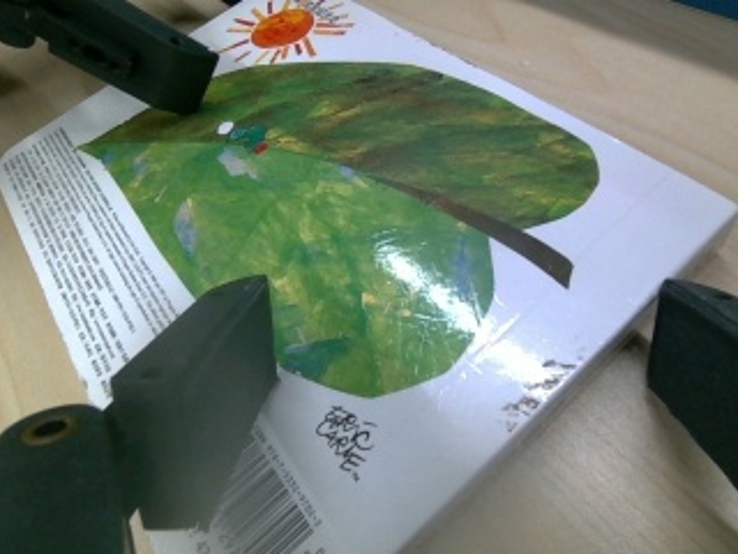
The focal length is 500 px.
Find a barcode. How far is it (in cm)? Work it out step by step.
Position in the image: (264, 520)
Edge pixels: (218, 526), (287, 488)
Size in pixels = √((287 − 218)² + (526 − 488)²) = 79 px
Real size ≈ 1.4 cm
Distance = focal length × real size / size in pixels = 500 × 1.4 / 79 = 8.9 cm
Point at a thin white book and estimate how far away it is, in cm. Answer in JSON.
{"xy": [467, 236], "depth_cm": 11.1}
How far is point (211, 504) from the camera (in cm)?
6.8
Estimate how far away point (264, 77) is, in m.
0.158
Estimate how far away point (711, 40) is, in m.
0.148
